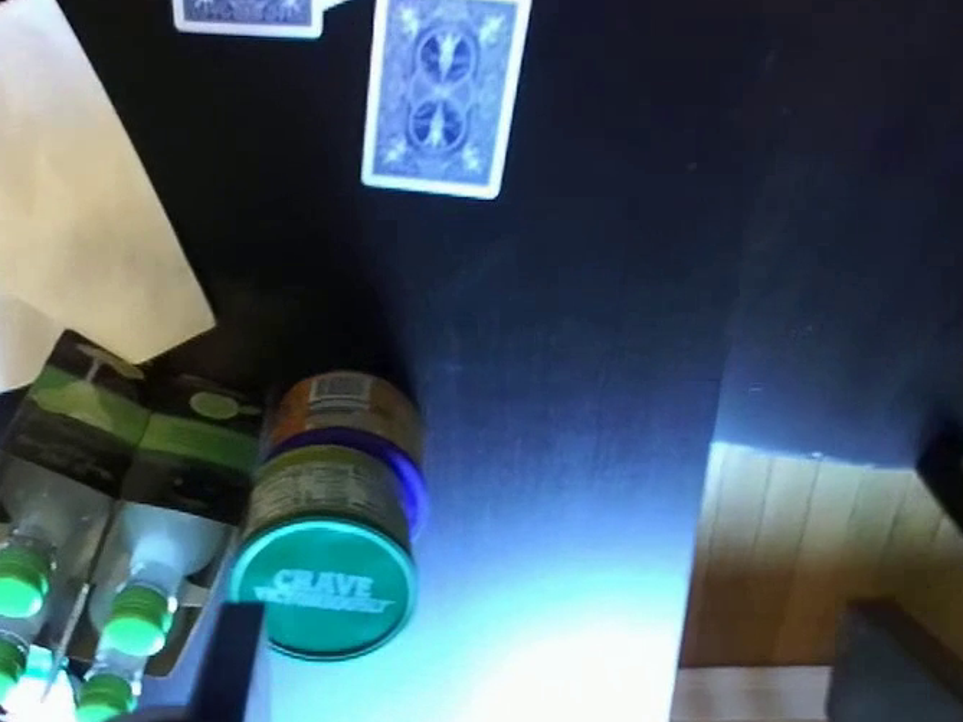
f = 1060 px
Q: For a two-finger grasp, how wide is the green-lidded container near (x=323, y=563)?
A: Close to 7.4 cm.
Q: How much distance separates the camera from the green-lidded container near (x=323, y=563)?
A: The green-lidded container near (x=323, y=563) sits about 45.8 cm away.
